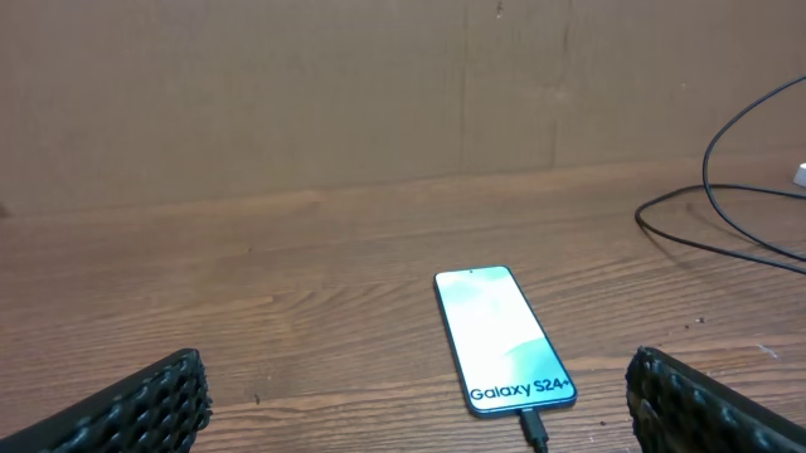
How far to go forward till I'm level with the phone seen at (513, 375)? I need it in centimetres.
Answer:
Approx. 14.5 cm.
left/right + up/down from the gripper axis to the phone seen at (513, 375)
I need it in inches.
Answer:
To center the phone seen at (513, 375) on the tool axis, the gripper moves 3.1 in right and 6.0 in down.
